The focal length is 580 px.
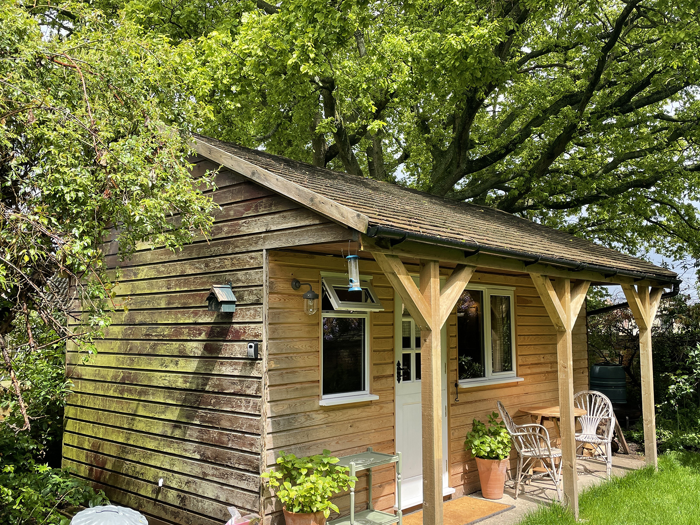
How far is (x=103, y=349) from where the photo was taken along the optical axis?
7.03 metres

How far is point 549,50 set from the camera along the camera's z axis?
12.1 meters

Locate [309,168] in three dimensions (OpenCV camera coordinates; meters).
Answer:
(-0.50, -1.18, 7.33)

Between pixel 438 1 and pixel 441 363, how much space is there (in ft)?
22.2

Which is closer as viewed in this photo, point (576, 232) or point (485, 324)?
point (485, 324)

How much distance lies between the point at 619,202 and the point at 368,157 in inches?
248

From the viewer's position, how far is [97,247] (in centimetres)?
475

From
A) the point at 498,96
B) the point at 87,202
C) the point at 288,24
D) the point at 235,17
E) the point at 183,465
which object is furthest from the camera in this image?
the point at 498,96

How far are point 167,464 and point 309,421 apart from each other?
1.69m

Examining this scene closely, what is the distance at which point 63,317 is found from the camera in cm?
602

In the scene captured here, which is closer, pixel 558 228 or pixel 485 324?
pixel 485 324

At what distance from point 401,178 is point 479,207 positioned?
333 inches

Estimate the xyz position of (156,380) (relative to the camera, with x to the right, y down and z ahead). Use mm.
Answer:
(-2062, 1262, 6201)

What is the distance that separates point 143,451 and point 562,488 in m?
4.69

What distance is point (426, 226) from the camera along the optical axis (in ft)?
16.6

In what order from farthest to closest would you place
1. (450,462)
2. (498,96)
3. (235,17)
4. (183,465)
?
(498,96)
(235,17)
(450,462)
(183,465)

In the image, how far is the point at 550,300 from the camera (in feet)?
19.9

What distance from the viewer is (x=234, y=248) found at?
5572 millimetres

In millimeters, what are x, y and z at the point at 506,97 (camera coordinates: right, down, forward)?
(4228, -4443, 15611)

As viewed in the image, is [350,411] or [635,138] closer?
[350,411]

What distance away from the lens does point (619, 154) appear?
13609mm

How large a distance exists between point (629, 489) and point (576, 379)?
2.95m

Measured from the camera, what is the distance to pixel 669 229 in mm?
14541
